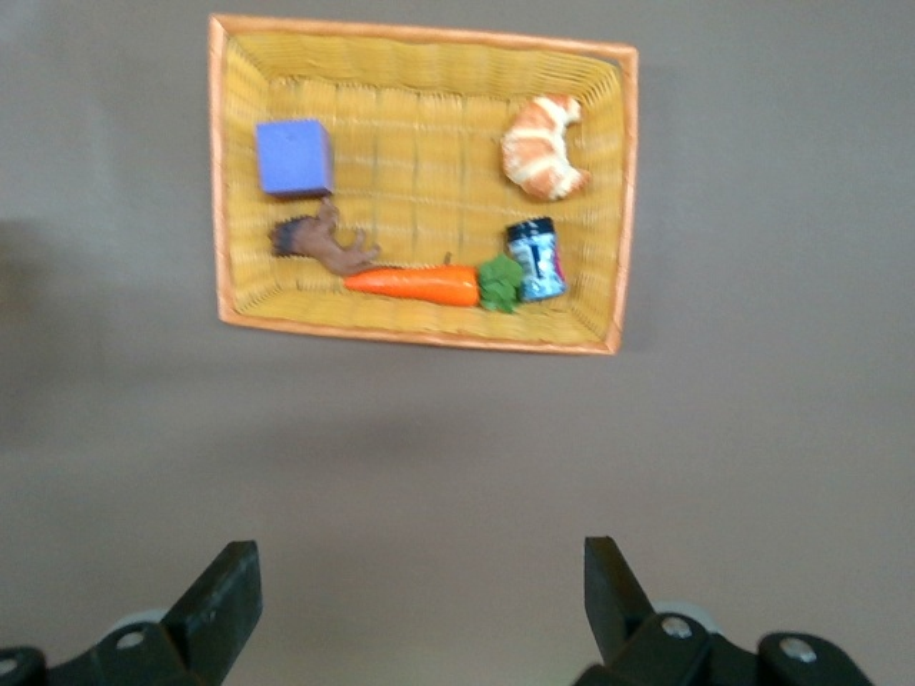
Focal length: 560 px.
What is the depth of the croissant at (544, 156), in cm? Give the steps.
Real size ≈ 9.8 cm
Edges: (536, 97), (550, 199)
Size in the image = √((550 - 536)² + (199 - 97)²) = 103 px
Distance = focal length · real size / size in the image = 560 · 9.8 / 103 = 53.3 cm
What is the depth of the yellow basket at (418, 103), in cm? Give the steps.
Real size ≈ 39.5 cm
Edges: (212, 172), (633, 200)
Size in the image = √((633 - 212)² + (200 - 172)²) = 422 px
Distance = focal length · real size / size in the image = 560 · 39.5 / 422 = 52.4 cm
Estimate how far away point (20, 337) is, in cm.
59.1
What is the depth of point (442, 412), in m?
0.597
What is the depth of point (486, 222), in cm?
58.6
